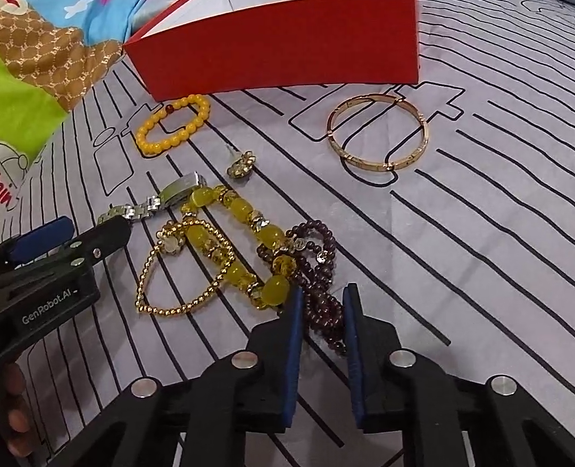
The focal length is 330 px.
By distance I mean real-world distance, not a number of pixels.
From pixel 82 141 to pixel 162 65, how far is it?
0.13 meters

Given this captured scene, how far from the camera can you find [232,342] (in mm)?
137

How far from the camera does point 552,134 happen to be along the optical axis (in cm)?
13.5

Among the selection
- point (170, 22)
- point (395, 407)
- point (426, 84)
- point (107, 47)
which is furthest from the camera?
point (107, 47)

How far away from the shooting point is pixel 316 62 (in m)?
0.19

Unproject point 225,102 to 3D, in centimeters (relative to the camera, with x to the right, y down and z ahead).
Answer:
(-4.9, -9.8, 23.2)

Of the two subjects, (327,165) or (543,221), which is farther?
(327,165)

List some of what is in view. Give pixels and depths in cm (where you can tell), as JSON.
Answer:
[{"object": "chunky yellow stone bracelet", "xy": [238, 231]}, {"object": "small gold earring", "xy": [243, 164], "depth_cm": 18.4}, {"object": "thin gold bead chain", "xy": [179, 278]}, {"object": "rose-gold bangle", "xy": [378, 135]}, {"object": "dark purple bead bracelet", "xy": [317, 273]}]

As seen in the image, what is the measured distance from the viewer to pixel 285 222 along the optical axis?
0.529 ft

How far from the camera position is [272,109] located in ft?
0.68

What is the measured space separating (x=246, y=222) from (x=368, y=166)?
0.224ft

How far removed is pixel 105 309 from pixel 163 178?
9.2cm

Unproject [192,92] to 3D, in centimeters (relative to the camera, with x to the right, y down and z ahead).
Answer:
(-8.2, -11.5, 24.9)

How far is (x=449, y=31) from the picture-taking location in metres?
0.21

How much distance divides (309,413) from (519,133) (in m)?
0.17

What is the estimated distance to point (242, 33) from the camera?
186 millimetres

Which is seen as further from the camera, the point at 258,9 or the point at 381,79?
the point at 381,79

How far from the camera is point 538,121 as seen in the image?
14.2 centimetres
